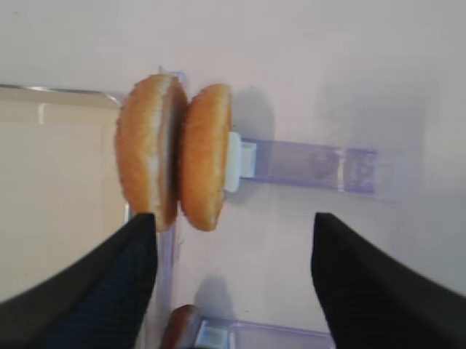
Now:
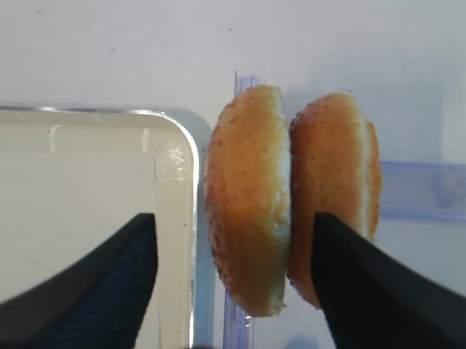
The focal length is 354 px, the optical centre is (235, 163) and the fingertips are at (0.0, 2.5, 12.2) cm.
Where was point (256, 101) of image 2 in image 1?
[149, 82]
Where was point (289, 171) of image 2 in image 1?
[160, 126]
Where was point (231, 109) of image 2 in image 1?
[135, 86]
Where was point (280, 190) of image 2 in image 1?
[150, 135]
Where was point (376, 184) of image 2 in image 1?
[225, 140]
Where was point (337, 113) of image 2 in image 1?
[210, 95]
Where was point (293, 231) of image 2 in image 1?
[177, 171]
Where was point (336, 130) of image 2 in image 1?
[205, 105]
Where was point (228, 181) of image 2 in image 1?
[123, 132]
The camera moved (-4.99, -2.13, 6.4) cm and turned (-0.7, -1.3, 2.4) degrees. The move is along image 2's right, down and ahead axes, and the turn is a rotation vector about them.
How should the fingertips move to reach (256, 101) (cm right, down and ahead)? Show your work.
Same point in image 1: (149, 82)
Lens distortion: small
Corrected for the turn = (149, 82) rotated by (0.7, 1.3, -2.4) degrees = (154, 81)
Shift in x = 154 − 256 = -102 px
Pixels from centre = 154 − 235 = -81 px
Depth = (focal length × move right − pixels from centre × move ahead) / shift = (354 × (-4.99) − (-81) × 6.4) / (-102) = (-1766.46 − (-518.4)) / (-102) = -1248.06 / (-102) = 12.2 cm
Right of the camera = (x − centre x) × depth / focal length = (256 − 235) × 12.2 / 354 = 0.7 cm
Down from the camera = (y − centre y) × depth / focal length = (101 − 163) × 12.2 / 354 = -2.1 cm
From the fingertips = (right, down, depth) − fingertips = (0.7, -2.1, 12.2) − (0.0, 2.5, 12.2) = (0.7, -4.6, 0.0) cm
Would closing now pinch that exact spot? no
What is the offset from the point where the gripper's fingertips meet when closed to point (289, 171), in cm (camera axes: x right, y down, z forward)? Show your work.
Same point in image 1: (160, 126)
Lens distortion: small
Corrected for the turn = (160, 126) rotated by (0.7, 1.3, -2.4) degrees = (167, 125)
Shift in x = 167 − 289 = -122 px
Pixels from centre = 167 − 235 = -68 px
Depth = (focal length × move right − pixels from centre × move ahead) / shift = (354 × (-4.99) − (-68) × 6.4) / (-122) = (-1766.46 − (-435.2)) / (-122) = -1331.26 / (-122) = 10.9 cm
Right of the camera = (x − centre x) × depth / focal length = (289 − 235) × 10.9 / 354 = 1.7 cm
Down from the camera = (y − centre y) × depth / focal length = (171 − 163) × 10.9 / 354 = 0.2 cm
From the fingertips = (right, down, depth) − fingertips = (1.7, 0.2, 10.9) − (0.0, 2.5, 12.2) = (1.7, -2.3, -1.3) cm
Would closing now pinch that exact spot? no
